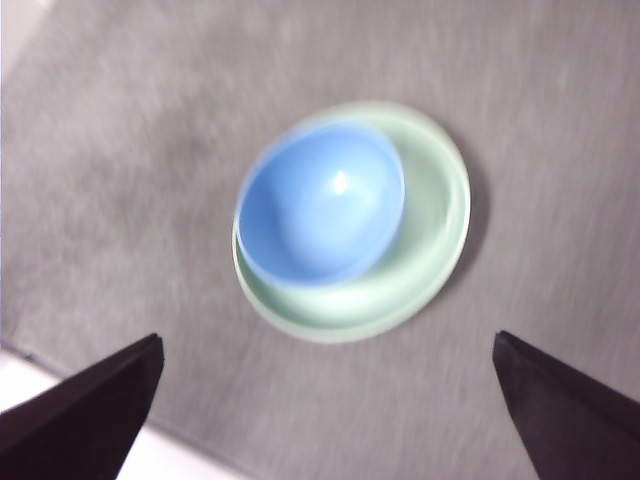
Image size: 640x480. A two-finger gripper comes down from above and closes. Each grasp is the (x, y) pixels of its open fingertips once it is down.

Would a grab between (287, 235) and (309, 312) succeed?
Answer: No

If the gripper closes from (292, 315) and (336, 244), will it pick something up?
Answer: Yes

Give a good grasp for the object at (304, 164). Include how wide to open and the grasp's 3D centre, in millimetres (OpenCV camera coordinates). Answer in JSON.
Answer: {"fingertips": [[278, 312], [317, 233]], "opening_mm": 70, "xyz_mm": [-24, 27, 360]}

